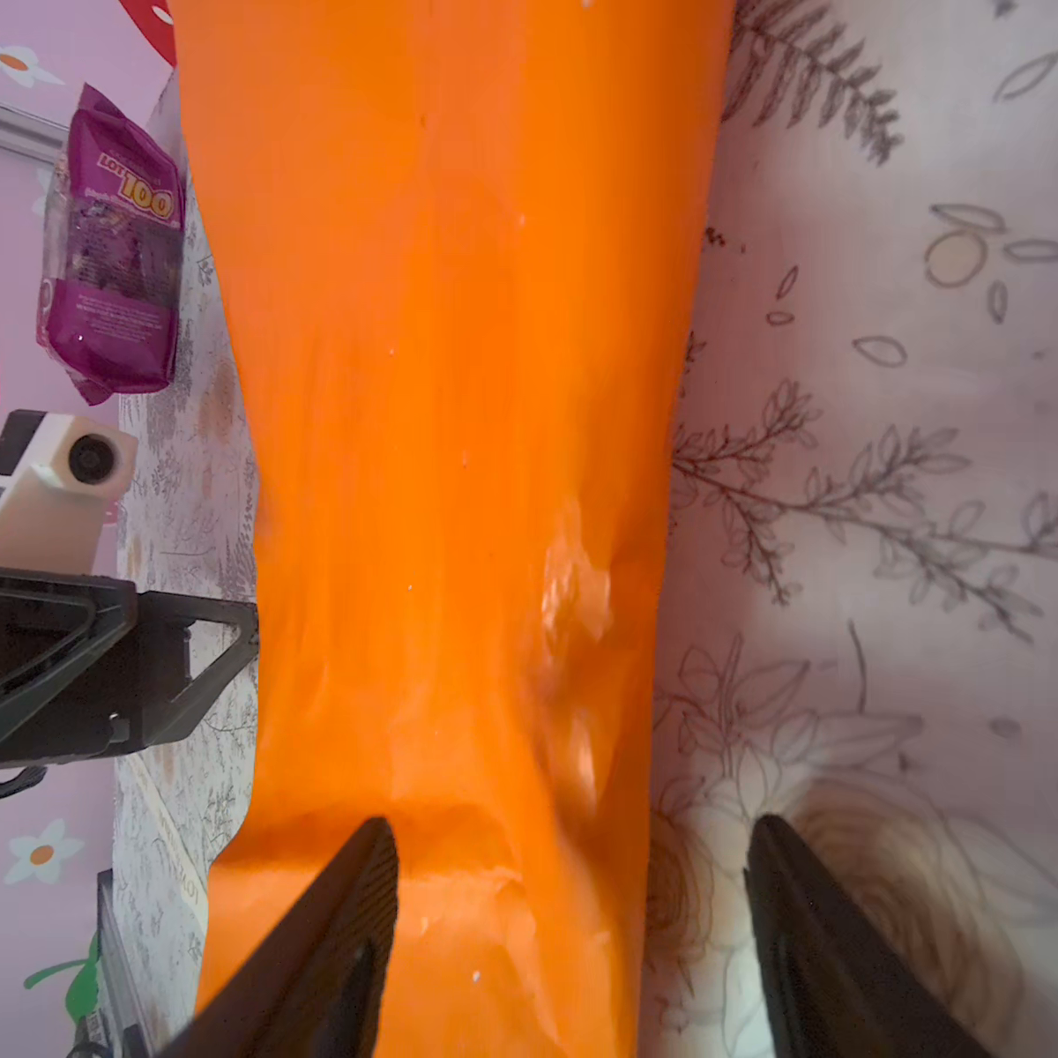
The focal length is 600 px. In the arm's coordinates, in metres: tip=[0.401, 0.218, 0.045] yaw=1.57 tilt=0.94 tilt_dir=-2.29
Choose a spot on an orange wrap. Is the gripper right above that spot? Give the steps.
Orange wrap: at (539, 108)
Going straight down, the gripper lands at: (678, 802)
Offset right in the picture ≈ -0.003 m
Offset up in the picture ≈ 0.119 m
Picture right, in the arm's axes = (cos(yaw), sin(yaw)) = (cos(1.57), sin(1.57)) = (0.001, 1.000)
Picture up, in the arm's axes = (-sin(yaw), cos(yaw)) = (-1.000, 0.001)
Move = offset right · picture right + offset up · picture up = -0.003 · (0.001, 1.000) + 0.119 · (-1.000, 0.001) = (-0.119, -0.003) m
New position = tip + move = (0.401, 0.218) + (-0.119, -0.003) = (0.282, 0.215) m
Length of the move = √((-0.119)² + (-0.003)²) = 0.119 m
Lined up (within 0.02 m)? 0.119 ≥ 0.02, so no
